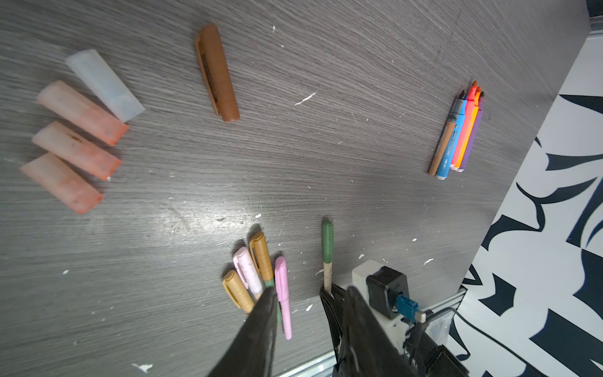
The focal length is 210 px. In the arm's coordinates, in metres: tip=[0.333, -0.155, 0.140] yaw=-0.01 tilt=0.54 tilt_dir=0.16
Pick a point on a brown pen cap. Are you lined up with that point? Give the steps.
Brown pen cap: pixel (208, 43)
Spot straight below the gripper: (238, 193)
Offset right in the image ≈ -0.010 m
Offset up in the image ≈ 0.109 m
Image right, in the arm's axes = (cos(yaw), sin(yaw)) = (cos(-0.01), sin(-0.01)) = (1.000, -0.010)
Image up, in the arm's axes = (-sin(yaw), cos(yaw)) = (0.010, 1.000)
Move = offset right × image right + offset up × image up = -0.010 × (1.000, -0.010) + 0.109 × (0.010, 1.000) = (-0.009, 0.109) m
Goal = tip + move = (0.333, -0.155) + (-0.009, 0.109) = (0.324, -0.046) m
Distance to move = √((-0.009)² + 0.109²) = 0.109 m
Lined up (within 0.02 m)? 0.109 ≥ 0.02, so no
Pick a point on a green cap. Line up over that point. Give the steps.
Green cap: pixel (327, 225)
Spot straight below the gripper: (238, 193)
Offset right in the image ≈ 0.099 m
Offset up in the image ≈ -0.061 m
Image right, in the arm's axes = (cos(yaw), sin(yaw)) = (cos(-0.01), sin(-0.01)) = (1.000, -0.010)
Image up, in the arm's axes = (-sin(yaw), cos(yaw)) = (0.010, 1.000)
Move = offset right × image right + offset up × image up = 0.099 × (1.000, -0.010) + (-0.061) × (0.010, 1.000) = (0.098, -0.062) m
Goal = tip + move = (0.333, -0.155) + (0.098, -0.062) = (0.431, -0.217) m
Distance to move = √(0.098² + (-0.062)²) = 0.116 m
Already lined up (within 0.02 m)? 0.116 ≥ 0.02, so no
